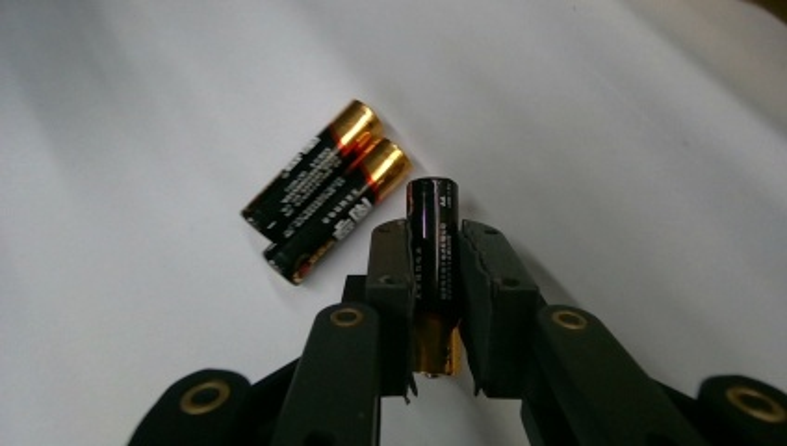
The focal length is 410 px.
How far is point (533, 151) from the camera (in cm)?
12.6
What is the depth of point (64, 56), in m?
0.161
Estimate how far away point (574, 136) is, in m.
0.126
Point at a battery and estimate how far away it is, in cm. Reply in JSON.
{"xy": [335, 149], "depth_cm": 11.8}
